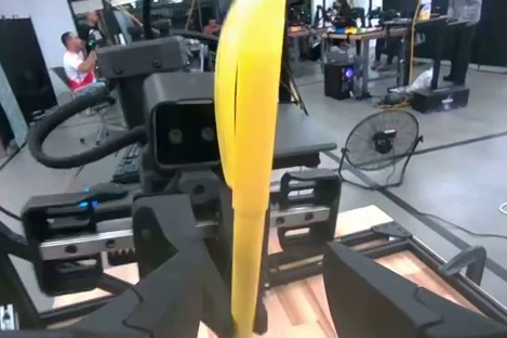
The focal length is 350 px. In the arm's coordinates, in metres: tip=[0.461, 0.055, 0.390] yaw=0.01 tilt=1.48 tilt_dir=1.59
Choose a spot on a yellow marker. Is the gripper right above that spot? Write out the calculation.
Yellow marker: at (251, 41)
Going straight down, the gripper lands at: (266, 257)
Gap right in the picture ≈ 0.002 m
Gap up in the picture ≈ 0.004 m
Picture right, in the arm's axes = (cos(yaw), sin(yaw)) = (cos(0.01), sin(0.01)) = (1.000, 0.010)
Picture up, in the arm's axes = (-sin(yaw), cos(yaw)) = (-0.010, 1.000)
Move = gap right * picture right + gap up * picture up = 0.002 * (1.000, 0.010) + 0.004 * (-0.010, 1.000) = (0.002, 0.004) m
Target = tip + move = (0.461, 0.055) + (0.002, 0.004) = (0.463, 0.059) m
Distance to move = sqrt(0.002^2 + 0.004^2) = 0.004 m
Lined up (within 0.02 m)? 0.004 < 0.02, so yes
